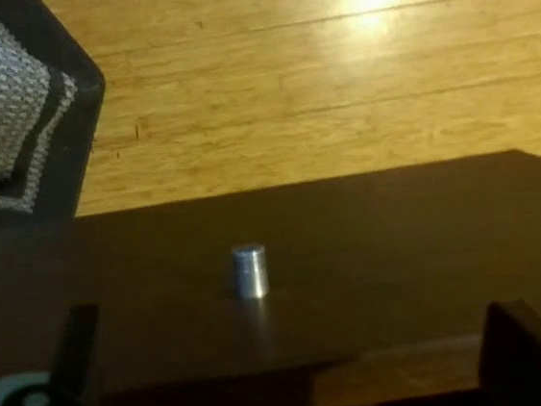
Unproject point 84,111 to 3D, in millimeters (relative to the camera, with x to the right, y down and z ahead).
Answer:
(-292, -145, 1087)

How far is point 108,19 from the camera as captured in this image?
1.09m

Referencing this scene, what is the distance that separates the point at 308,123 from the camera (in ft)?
3.87

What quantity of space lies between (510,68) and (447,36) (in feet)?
0.39

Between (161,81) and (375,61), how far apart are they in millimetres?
340

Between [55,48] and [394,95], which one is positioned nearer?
[55,48]

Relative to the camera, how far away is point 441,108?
3.973 ft

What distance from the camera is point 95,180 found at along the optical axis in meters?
1.14

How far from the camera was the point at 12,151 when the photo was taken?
1.05 meters

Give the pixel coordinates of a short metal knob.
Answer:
(250, 272)

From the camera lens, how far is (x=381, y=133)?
1202 millimetres

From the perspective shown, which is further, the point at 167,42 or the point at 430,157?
the point at 430,157

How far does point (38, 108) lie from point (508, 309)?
3.155 ft

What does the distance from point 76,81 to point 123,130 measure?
11.3cm

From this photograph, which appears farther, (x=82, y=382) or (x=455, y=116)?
(x=455, y=116)

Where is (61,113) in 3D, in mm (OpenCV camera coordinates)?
(-320, -139, 1059)

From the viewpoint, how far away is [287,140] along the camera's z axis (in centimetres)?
118.0

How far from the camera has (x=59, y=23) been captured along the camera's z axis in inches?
42.55
